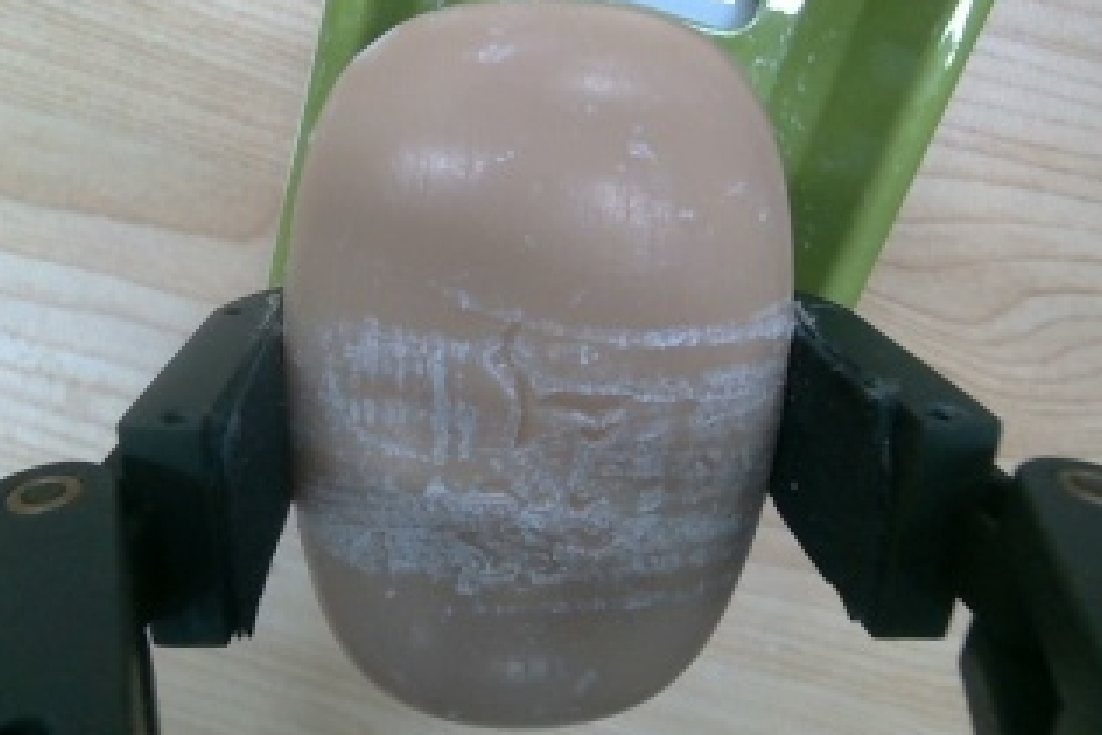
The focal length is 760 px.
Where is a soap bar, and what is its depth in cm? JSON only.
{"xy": [540, 257], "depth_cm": 7.0}
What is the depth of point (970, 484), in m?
0.069
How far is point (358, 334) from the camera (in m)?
0.076
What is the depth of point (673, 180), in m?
0.071
